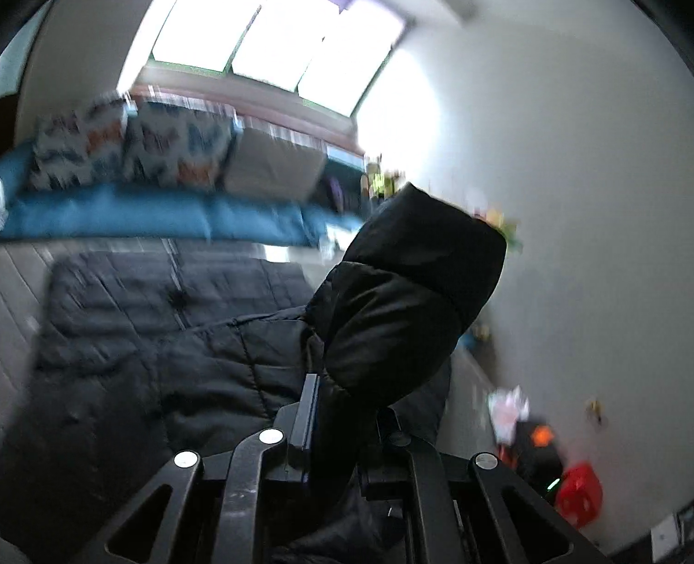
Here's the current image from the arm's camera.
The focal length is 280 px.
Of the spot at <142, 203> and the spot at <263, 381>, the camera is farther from the spot at <142, 203>.
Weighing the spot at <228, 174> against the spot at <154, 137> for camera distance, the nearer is the spot at <154, 137>.
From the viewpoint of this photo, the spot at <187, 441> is 19.6 centimeters away.
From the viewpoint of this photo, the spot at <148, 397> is 20.3 centimeters away.
